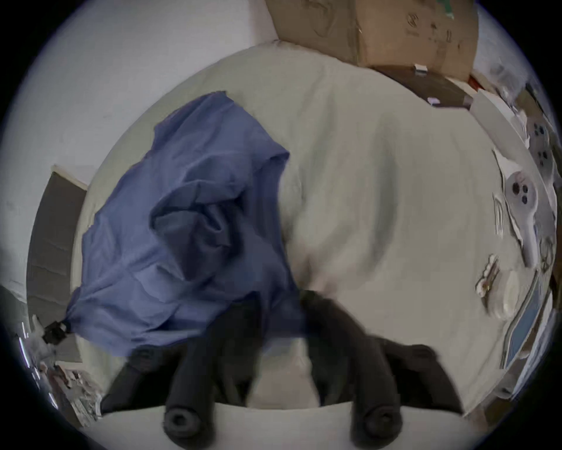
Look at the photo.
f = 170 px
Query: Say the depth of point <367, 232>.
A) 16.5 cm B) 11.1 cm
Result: B
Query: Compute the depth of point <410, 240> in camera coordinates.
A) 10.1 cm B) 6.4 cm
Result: A
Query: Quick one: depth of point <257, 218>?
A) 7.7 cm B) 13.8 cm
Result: B
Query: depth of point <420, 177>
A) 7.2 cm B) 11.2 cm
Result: B
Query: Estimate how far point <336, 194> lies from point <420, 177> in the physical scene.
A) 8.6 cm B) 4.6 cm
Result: A
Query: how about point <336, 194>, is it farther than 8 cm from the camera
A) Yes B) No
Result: A
